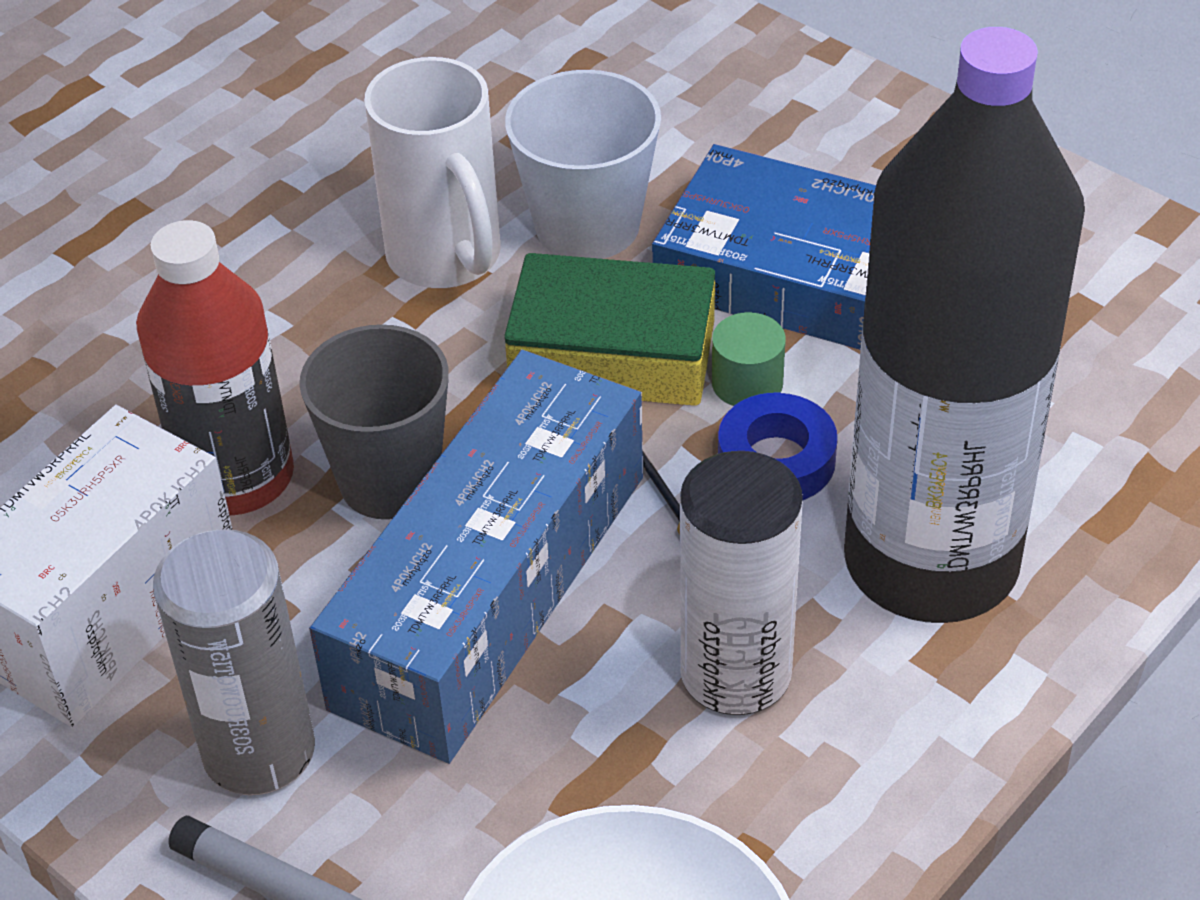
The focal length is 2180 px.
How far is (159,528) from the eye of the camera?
3.363 feet

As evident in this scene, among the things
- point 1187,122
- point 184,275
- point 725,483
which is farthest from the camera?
point 1187,122

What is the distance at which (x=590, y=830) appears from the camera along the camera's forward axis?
37.21 inches

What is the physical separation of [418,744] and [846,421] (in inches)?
11.71

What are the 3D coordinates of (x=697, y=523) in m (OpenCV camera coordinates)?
(0.042, 0.032, 0.936)

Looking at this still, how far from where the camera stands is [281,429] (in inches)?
43.62

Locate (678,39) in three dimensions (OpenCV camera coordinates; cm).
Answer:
(5.0, -26.0, 137.9)

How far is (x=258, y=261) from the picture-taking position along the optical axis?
1249 millimetres

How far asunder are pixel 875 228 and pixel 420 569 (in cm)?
26.3

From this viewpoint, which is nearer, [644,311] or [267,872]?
[267,872]

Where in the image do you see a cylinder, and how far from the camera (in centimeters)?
(747, 357), 113.9 centimeters

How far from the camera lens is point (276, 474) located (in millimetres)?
1117

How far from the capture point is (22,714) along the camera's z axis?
1.039 metres

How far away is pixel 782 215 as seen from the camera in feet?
3.958

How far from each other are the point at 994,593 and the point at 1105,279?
0.250 metres

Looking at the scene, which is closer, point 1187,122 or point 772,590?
point 772,590

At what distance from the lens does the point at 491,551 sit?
101.4cm

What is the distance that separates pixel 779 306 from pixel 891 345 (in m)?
0.248
